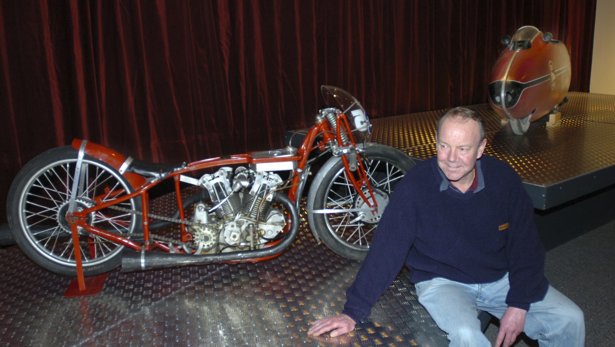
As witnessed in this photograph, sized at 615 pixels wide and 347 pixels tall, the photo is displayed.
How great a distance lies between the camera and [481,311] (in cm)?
172

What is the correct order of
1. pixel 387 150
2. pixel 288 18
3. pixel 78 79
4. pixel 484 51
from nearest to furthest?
pixel 387 150 < pixel 78 79 < pixel 288 18 < pixel 484 51

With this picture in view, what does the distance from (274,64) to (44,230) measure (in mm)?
1946

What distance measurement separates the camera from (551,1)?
17.5 feet

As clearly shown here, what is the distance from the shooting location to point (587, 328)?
2133mm

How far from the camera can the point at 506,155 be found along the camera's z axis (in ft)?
8.23

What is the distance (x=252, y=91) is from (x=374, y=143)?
1.45 meters

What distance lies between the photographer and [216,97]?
10.7 feet

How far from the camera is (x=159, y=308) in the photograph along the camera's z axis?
187 centimetres

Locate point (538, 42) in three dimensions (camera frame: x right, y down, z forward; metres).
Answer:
(1.33, -0.75, 2.70)

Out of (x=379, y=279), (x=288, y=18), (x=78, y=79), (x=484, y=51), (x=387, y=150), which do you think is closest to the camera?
(x=379, y=279)

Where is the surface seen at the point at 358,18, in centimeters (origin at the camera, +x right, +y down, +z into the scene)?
(42, -126, 382)

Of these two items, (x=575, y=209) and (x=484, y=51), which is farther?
(x=484, y=51)

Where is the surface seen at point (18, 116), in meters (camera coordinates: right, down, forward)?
(-1.63, -0.32, 2.64)

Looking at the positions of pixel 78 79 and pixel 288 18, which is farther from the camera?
pixel 288 18

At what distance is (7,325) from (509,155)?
7.95ft

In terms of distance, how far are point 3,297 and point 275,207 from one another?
122 centimetres

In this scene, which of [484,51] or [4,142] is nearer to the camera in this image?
[4,142]

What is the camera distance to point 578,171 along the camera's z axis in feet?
7.19

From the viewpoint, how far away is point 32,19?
8.43 feet

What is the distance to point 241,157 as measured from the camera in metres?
2.06

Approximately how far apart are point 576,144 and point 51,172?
3051mm

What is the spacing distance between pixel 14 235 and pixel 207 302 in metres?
0.89
